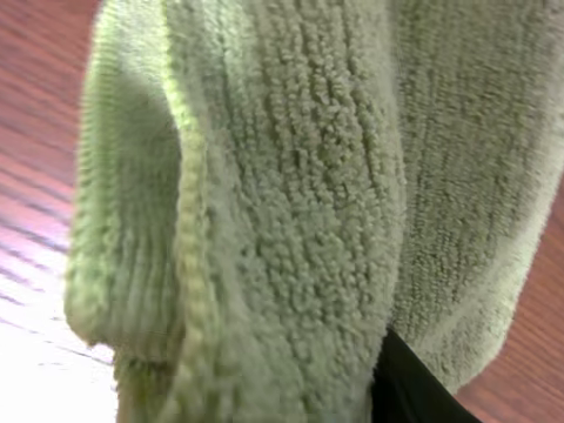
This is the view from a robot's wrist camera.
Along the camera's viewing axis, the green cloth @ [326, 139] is 0.080 m out.
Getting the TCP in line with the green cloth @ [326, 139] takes 0.002 m to the right and 0.051 m up.
